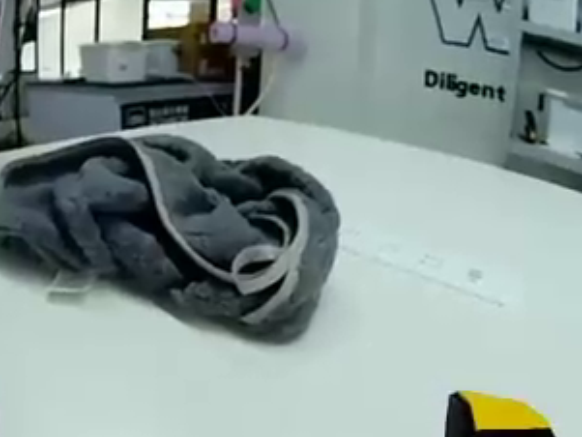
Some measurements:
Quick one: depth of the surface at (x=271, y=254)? 8.9 in
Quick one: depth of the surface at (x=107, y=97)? 82.2 in
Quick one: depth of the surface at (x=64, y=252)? 9.6 in
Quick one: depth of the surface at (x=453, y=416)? 3.7 in
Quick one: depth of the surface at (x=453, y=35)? 88.4 in
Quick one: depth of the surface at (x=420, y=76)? 95.5 in
